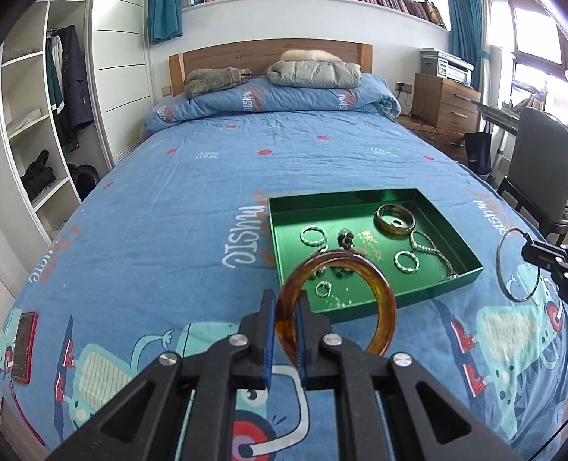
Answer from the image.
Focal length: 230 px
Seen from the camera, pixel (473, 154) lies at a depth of 126.7 cm.
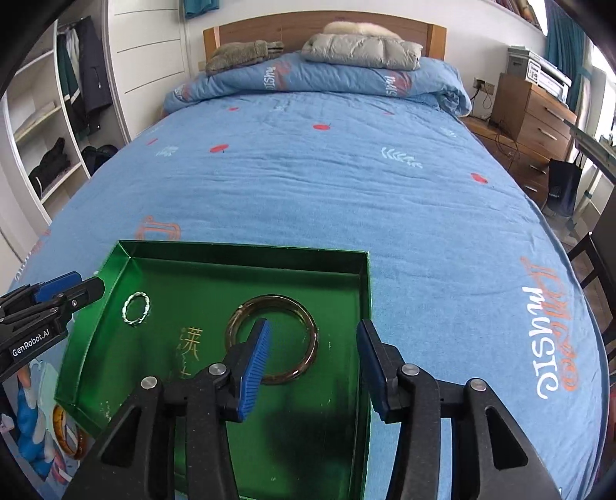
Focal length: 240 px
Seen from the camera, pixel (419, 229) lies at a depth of 28.2 cm.
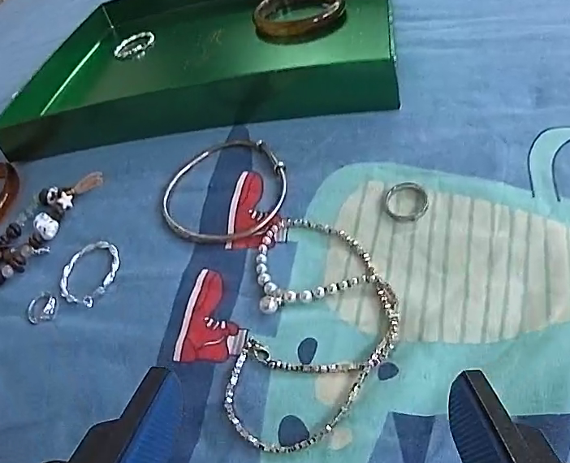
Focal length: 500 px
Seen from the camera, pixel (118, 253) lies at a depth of 26.2 cm.
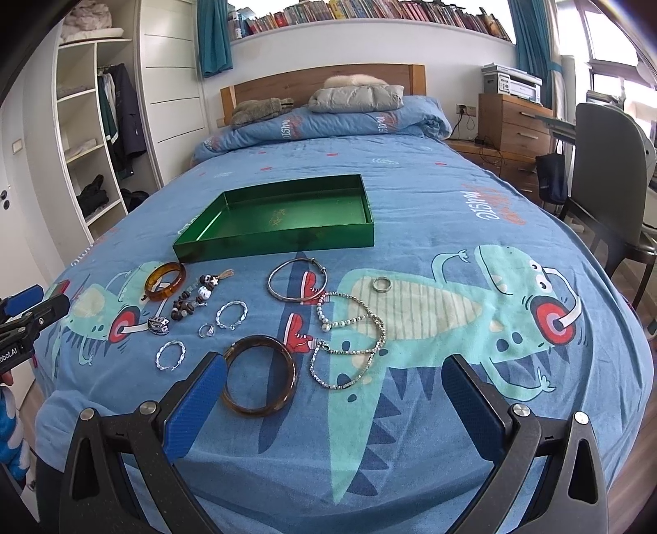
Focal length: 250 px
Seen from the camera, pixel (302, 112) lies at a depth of 126.0 cm.
